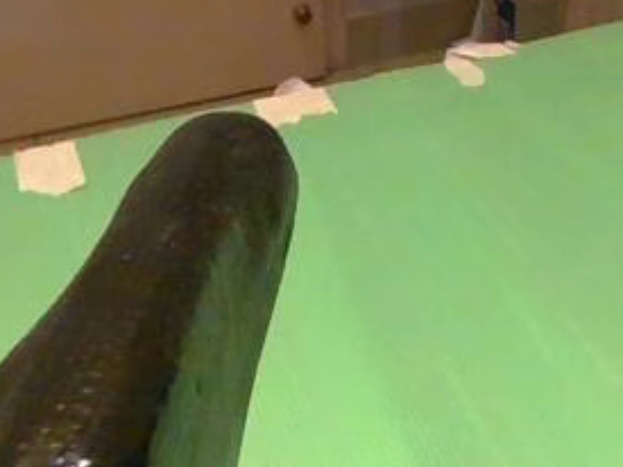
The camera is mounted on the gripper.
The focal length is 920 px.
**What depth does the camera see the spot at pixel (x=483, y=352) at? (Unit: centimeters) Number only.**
38.1

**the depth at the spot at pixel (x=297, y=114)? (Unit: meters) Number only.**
0.529

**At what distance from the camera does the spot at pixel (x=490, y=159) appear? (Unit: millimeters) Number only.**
482

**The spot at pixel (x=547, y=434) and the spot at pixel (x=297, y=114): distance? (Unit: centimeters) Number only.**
25.0

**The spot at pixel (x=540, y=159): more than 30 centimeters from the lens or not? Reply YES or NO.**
YES

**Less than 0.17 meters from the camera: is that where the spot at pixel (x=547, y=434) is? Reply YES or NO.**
NO

